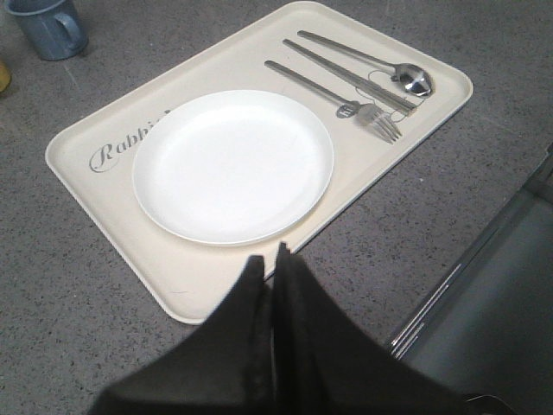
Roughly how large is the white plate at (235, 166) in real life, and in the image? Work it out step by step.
Actual size ≈ 18.2 cm
Opposite edges: (133, 167), (332, 167)
Apparent size = 332 - 133 = 199 px
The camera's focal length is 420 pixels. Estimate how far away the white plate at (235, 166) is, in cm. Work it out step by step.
Depth = focal length · actual size / apparent size = 420 · 18.2 / 199 = 38.4 cm
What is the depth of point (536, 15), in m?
0.52
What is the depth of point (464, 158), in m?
0.39
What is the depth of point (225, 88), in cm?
47.6
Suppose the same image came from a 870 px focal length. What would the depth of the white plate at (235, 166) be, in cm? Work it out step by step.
Depth = focal length · actual size / apparent size = 870 · 18.2 / 199 = 79.6 cm
